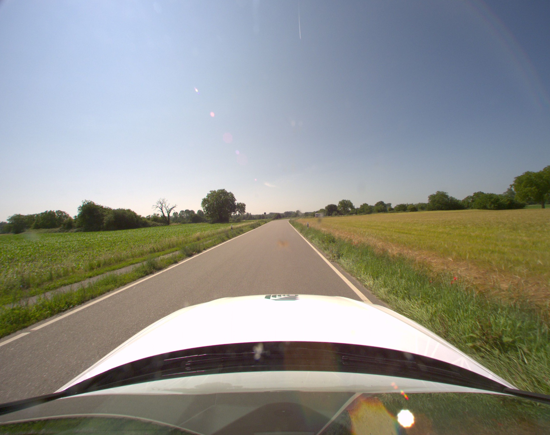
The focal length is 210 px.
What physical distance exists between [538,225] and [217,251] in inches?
839

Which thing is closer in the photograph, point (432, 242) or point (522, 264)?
point (522, 264)

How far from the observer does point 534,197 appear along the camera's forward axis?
240ft

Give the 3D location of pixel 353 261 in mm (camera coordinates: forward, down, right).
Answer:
(6001, 1310, 2173)

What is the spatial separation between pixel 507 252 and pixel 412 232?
29.1 feet

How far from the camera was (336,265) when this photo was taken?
656cm

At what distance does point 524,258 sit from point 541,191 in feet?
356

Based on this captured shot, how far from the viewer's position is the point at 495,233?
11822mm

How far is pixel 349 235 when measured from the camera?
12853 mm

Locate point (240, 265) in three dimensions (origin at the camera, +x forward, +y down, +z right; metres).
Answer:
(6.75, 1.60, -1.28)

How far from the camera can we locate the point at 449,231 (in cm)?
1398

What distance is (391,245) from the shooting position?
8.61 metres

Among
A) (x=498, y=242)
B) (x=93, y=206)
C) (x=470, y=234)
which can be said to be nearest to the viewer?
(x=498, y=242)

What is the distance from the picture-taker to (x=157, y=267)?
6.83 meters

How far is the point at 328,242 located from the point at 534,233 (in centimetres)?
1159

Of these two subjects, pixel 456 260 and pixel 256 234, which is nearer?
pixel 456 260

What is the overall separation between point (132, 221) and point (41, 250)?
56.8 metres

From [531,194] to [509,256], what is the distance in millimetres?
105998

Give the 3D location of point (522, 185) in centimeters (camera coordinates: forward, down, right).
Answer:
(7660, -1110, 9052)

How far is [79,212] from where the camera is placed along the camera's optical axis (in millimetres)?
68345

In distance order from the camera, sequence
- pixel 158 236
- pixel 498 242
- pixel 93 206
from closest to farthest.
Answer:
pixel 498 242
pixel 158 236
pixel 93 206

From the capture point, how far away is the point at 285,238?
49.6 ft
